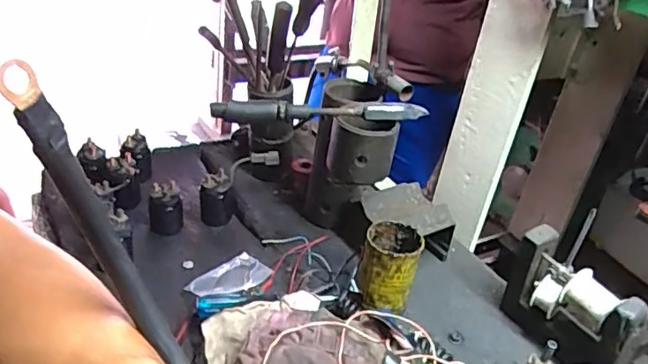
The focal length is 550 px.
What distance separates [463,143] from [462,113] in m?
0.057

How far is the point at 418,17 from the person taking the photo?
46.92 inches

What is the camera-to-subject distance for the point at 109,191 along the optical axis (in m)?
0.813

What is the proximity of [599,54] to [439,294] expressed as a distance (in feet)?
1.997

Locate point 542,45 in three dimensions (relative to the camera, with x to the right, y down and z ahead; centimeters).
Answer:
(33.7, -21.0, 84.0)

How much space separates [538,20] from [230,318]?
618 millimetres

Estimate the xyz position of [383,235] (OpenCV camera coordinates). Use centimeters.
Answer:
(8.3, 7.4, 75.7)

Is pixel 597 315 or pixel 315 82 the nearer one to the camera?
pixel 597 315

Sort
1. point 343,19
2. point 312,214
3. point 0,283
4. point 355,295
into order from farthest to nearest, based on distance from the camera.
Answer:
point 343,19 → point 312,214 → point 355,295 → point 0,283

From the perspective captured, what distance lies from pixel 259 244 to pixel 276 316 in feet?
0.742

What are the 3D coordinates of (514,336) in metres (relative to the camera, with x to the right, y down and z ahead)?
(0.259, 0.210, 0.742)

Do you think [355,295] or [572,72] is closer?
[355,295]

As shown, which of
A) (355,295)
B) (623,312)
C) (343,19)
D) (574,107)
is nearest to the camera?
(623,312)

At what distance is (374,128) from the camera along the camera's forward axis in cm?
72.1

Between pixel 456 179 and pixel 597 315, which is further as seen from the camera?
pixel 456 179

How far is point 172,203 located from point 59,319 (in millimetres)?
544

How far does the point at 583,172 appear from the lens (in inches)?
46.65

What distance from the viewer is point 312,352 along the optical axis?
58.7cm

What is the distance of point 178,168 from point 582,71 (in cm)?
82.9

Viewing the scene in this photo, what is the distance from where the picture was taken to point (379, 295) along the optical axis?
0.721 m

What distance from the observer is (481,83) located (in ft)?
3.213

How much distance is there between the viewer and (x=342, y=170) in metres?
0.744

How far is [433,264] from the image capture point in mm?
875
